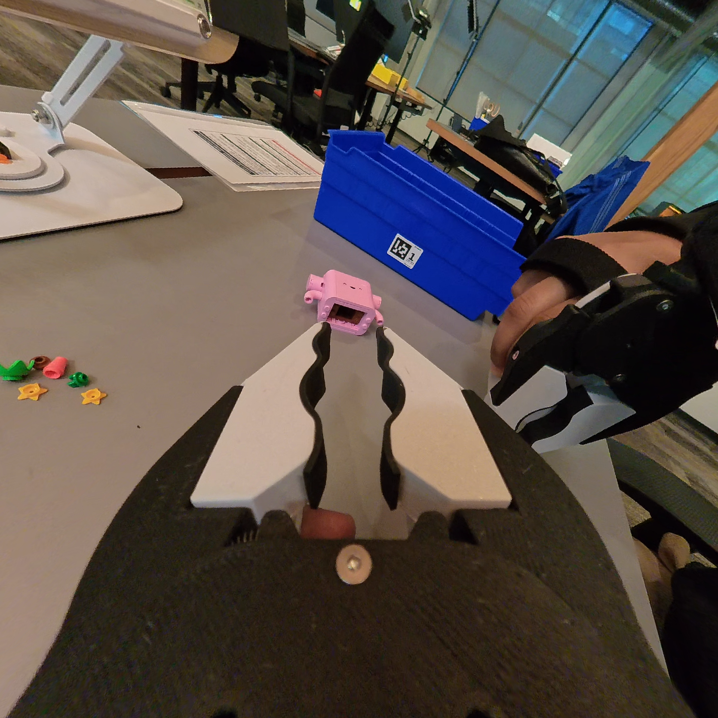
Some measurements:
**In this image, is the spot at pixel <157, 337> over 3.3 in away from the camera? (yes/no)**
Yes.

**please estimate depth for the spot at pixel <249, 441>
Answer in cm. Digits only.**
7.7

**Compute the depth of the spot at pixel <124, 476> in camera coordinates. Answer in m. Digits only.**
0.145

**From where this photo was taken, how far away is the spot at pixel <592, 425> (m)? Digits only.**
0.184

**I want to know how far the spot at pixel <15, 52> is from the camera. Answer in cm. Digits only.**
171.9

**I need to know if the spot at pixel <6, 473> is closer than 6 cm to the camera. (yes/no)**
No.

